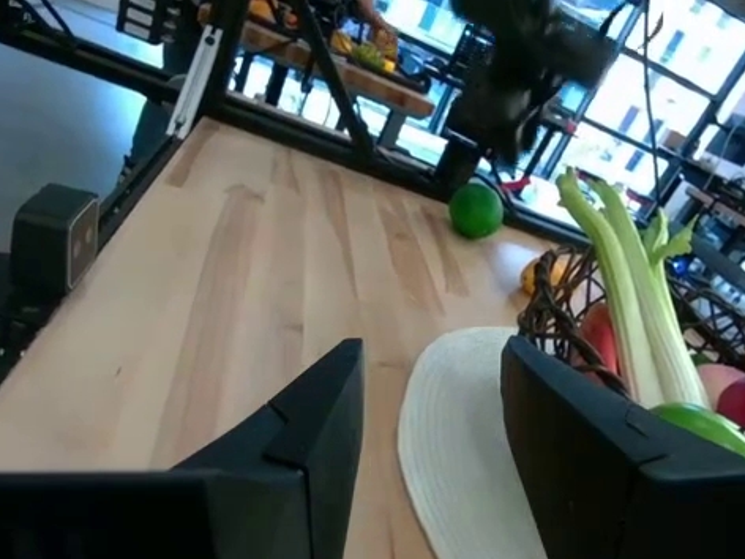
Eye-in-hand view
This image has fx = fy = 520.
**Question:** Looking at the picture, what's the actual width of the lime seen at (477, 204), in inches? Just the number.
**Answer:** 2.8

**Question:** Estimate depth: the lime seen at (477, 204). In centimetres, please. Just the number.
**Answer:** 67.1

